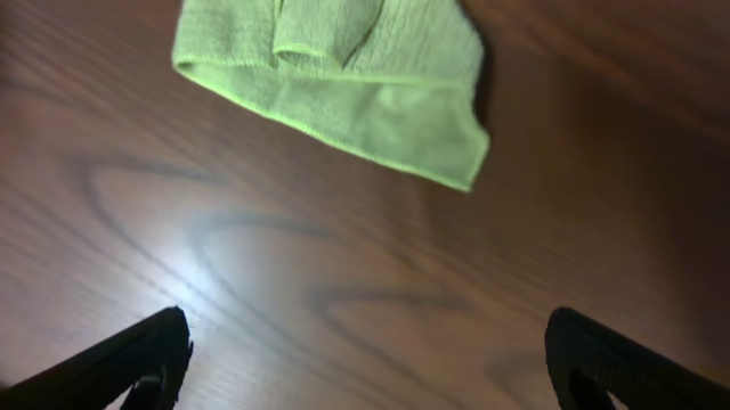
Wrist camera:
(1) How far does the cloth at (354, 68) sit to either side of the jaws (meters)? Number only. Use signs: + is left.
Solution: 0.006
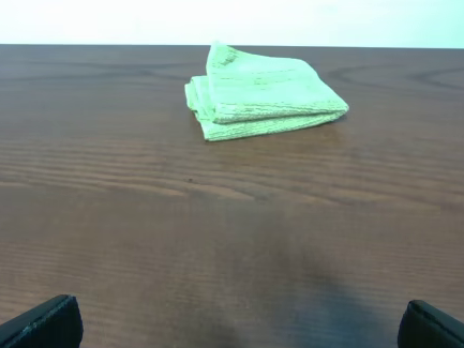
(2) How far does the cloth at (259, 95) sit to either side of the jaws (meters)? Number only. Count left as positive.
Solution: -0.024
